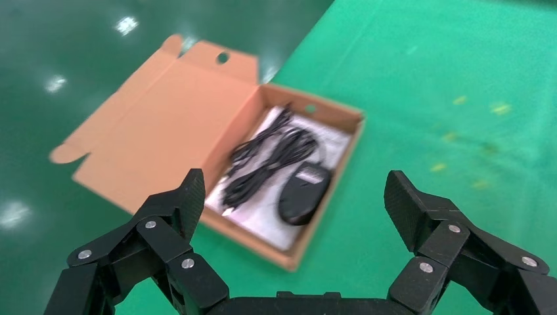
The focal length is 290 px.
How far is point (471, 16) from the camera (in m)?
0.518
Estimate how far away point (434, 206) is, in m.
0.120
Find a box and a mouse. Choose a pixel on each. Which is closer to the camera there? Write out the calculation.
Box: at (186, 108), depth ≈ 47.5 cm
Mouse: at (306, 186), depth ≈ 39.5 cm
Compare the depths: 39.5 < 47.5
Closer: mouse
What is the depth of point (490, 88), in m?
0.441
